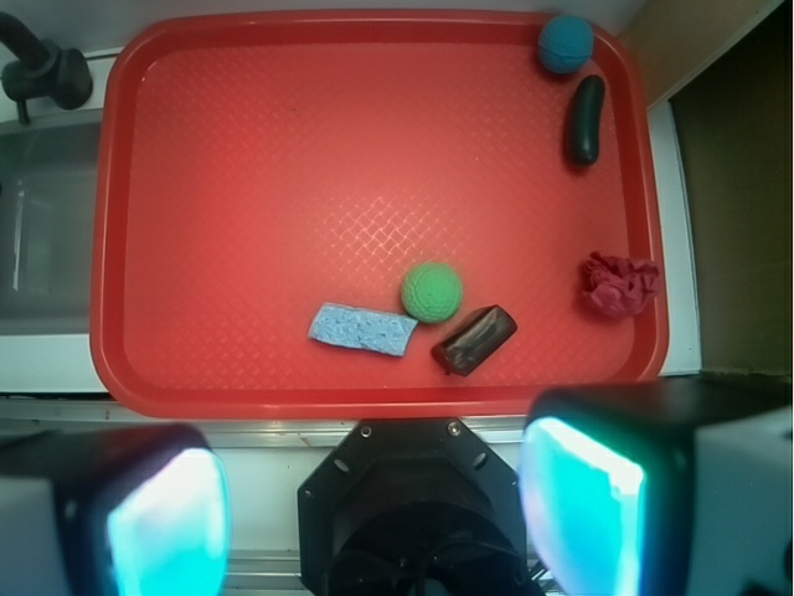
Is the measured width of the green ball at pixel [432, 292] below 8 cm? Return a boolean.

true

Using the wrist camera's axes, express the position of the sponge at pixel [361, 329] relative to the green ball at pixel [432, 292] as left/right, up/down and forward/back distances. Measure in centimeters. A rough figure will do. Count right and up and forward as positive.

(-5, -2, +1)

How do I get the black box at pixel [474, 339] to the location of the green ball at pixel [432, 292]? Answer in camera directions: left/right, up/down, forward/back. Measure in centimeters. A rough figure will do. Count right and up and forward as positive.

(-2, +3, +2)

